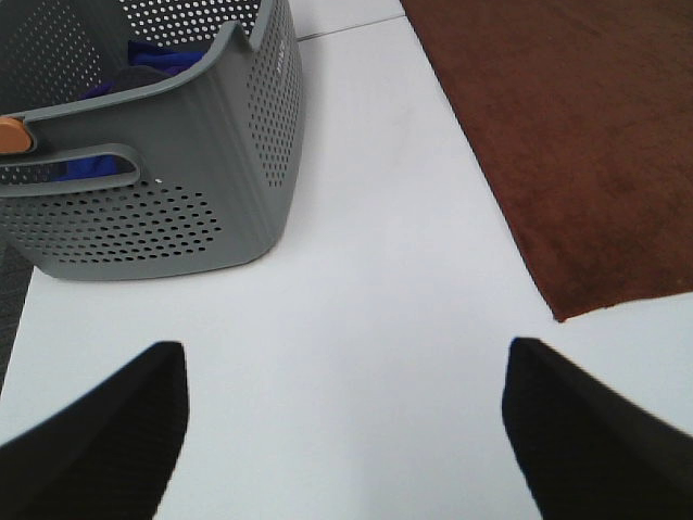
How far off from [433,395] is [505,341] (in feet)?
0.22

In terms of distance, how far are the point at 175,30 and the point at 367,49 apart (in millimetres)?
241

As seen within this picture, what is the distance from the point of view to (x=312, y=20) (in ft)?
2.36

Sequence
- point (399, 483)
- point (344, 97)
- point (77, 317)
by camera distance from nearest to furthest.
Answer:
point (399, 483), point (77, 317), point (344, 97)

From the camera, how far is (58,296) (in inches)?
19.16

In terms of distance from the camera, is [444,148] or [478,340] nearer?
[478,340]

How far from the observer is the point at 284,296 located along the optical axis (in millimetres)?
446

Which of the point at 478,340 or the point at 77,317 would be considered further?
the point at 77,317

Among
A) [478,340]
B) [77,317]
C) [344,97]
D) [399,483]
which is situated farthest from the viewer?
[344,97]

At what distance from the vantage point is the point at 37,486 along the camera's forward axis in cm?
6.7

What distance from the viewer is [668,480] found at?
0.07 meters

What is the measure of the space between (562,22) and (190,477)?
1.995ft

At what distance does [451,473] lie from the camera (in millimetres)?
343

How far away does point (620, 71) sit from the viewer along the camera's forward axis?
1.809 ft

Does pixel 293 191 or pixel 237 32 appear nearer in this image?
pixel 237 32

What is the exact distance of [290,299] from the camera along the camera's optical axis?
44.4cm

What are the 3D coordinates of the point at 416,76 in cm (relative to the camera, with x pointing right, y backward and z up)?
(8.0, -60.4, 20.9)

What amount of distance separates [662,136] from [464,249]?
0.713 feet

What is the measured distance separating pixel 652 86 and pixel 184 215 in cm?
46.5

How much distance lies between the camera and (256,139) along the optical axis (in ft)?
1.36

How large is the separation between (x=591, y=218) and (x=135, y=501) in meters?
0.43

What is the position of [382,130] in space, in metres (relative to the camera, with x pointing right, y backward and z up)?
(0.038, -0.556, 0.136)

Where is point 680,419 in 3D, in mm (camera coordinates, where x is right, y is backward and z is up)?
(208, -342, -99)
